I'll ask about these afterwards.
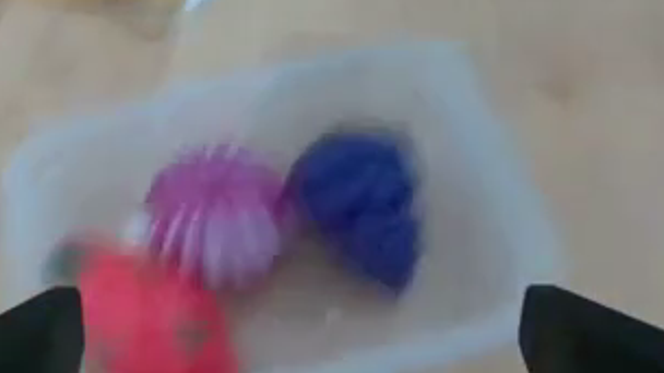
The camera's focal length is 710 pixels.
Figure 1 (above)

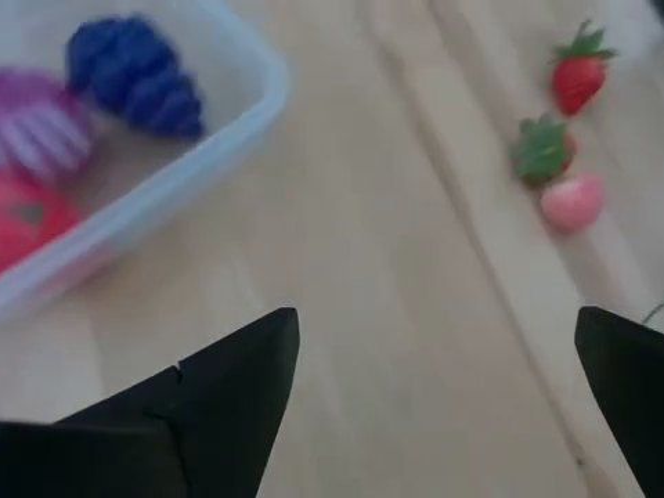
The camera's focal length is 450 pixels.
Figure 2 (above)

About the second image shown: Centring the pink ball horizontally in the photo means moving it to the left.
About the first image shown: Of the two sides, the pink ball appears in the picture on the left.
